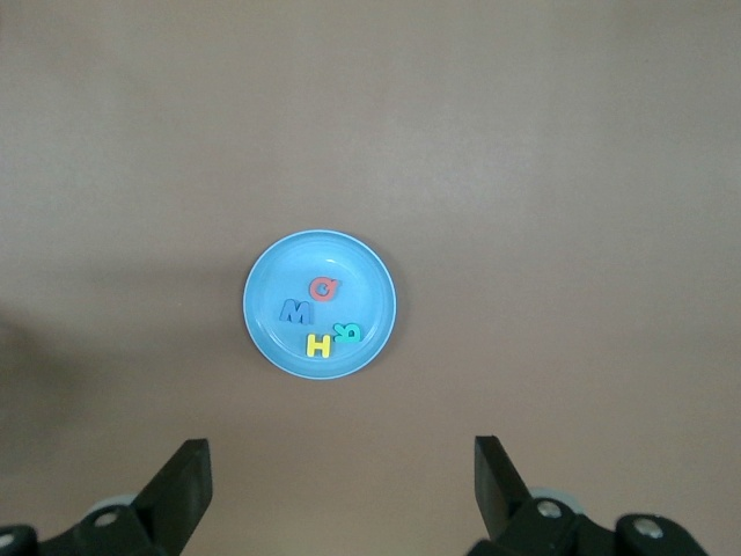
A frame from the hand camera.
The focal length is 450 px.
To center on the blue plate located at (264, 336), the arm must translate left.
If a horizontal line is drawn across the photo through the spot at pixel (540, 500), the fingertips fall above it.
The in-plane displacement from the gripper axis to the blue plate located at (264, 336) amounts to 12.9 centimetres left and 6.4 centimetres down.
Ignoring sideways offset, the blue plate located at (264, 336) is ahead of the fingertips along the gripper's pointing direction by 42.3 centimetres.
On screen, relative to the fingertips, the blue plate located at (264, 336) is higher.
